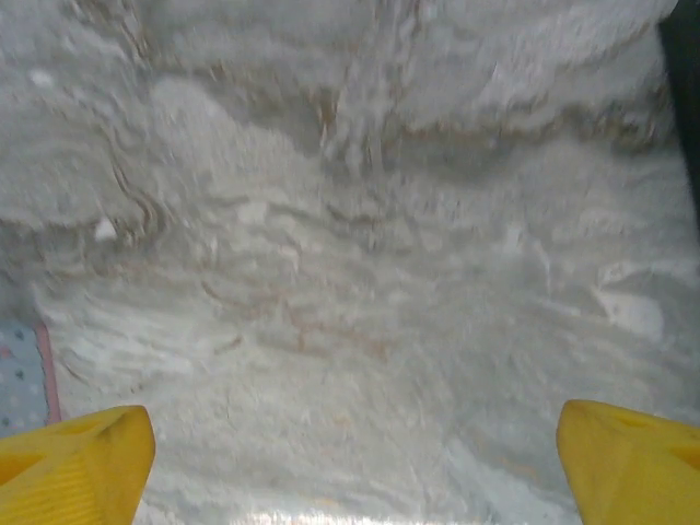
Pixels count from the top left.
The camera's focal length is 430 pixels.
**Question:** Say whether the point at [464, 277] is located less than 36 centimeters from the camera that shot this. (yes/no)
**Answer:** Yes

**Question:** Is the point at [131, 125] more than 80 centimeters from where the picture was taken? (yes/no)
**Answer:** No

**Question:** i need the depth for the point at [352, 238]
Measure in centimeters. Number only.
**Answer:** 26.9

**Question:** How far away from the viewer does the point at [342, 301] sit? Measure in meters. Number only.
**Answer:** 0.264

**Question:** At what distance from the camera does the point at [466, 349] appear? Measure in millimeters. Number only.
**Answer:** 237

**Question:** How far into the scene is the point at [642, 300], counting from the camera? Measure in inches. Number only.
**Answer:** 8.4

